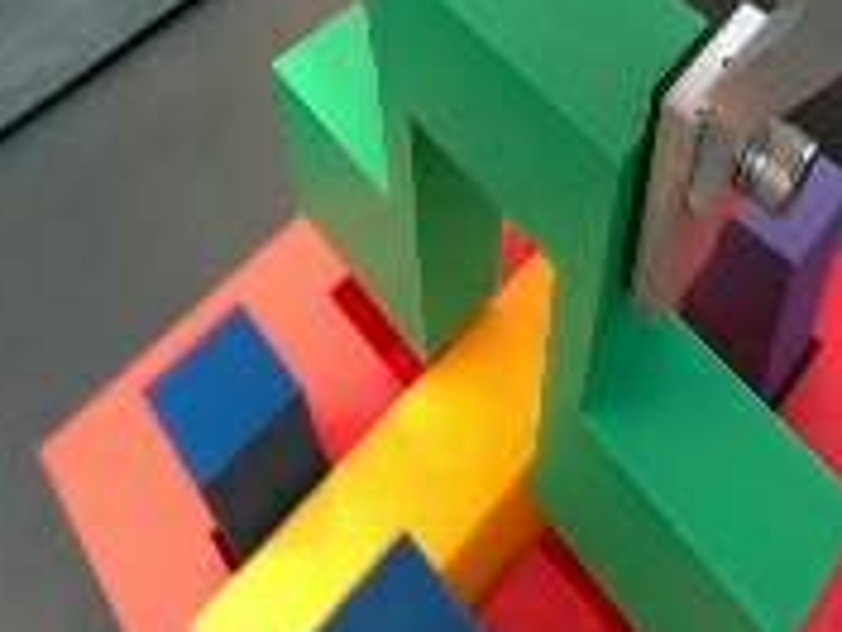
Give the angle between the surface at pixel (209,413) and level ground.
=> 2 deg
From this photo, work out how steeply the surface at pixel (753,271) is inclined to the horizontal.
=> 88 deg
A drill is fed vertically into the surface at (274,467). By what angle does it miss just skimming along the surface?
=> 3 deg
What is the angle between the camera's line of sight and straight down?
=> 38 deg
